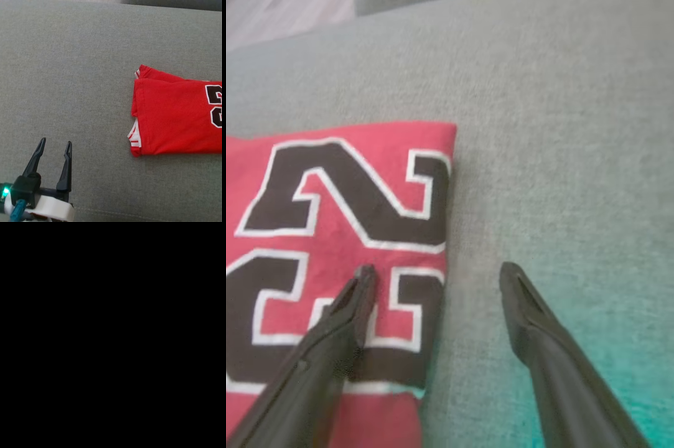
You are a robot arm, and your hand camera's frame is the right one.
Input: Need the closer of the surface at column 279, row 56 and the surface at column 471, row 170 to the camera. Format: JSON
Output: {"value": "surface at column 471, row 170"}
Input: What's the depth to the surface at column 270, row 152 in centimetres? No need to be exact. Format: JSON
Output: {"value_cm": 12}
Input: How much distance lies between the surface at column 270, row 152 and the surface at column 327, row 253, point to point in centimetres? No need to be exact. Format: JSON
Output: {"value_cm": 6}
Input: The surface at column 304, row 43 — depth in centimetres? No need to be exact. Format: JSON
Output: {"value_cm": 26}
Input: Find the distance between the surface at column 420, row 138 and the surface at column 279, row 56. Measure in centimetres. No need to be exact. Format: JSON
Output: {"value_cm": 22}
Input: What's the z-distance of the surface at column 420, row 138 from the camera in centimetres? No need to be exact. Format: JSON
Output: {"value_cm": 12}
Input: Could you work out the distance between the surface at column 564, row 125 and the surface at column 304, row 43 in centimetres? No need to be exact. Format: JSON
Output: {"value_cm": 24}
